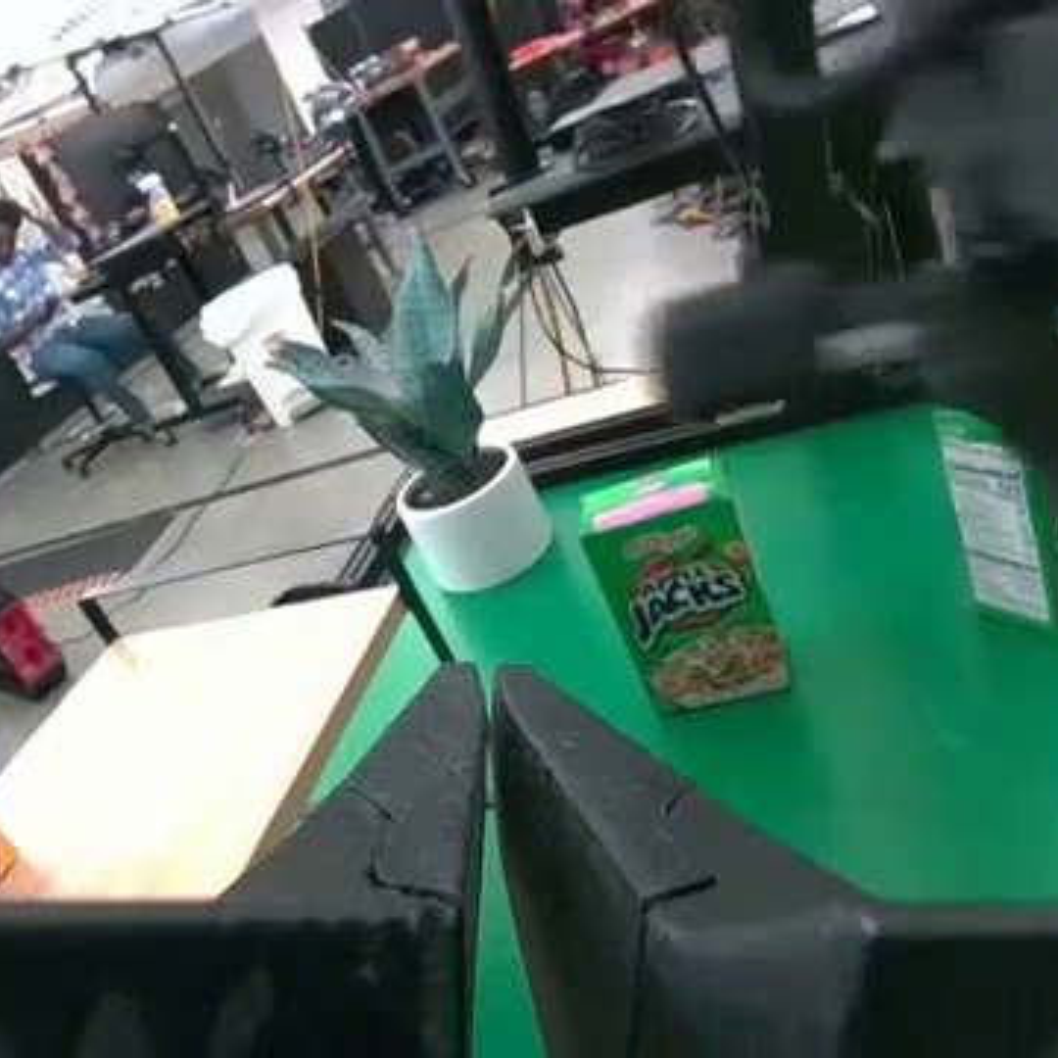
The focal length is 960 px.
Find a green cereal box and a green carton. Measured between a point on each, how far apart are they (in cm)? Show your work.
Green cereal box: pixel (662, 533), depth: about 45.6 cm
Green carton: pixel (1033, 574), depth: about 43.1 cm
Gap in the image plane: about 16.4 cm
Depth gap = 45.6 - 43.1 = 2.5 cm
Total distance = sqrt(gap in the image plane^2 + depth gap^2) = sqrt(16.4^2 + 2.5^2) = 16.6 cm
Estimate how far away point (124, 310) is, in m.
4.718
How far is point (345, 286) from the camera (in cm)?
505.7
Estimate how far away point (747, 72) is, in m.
0.516
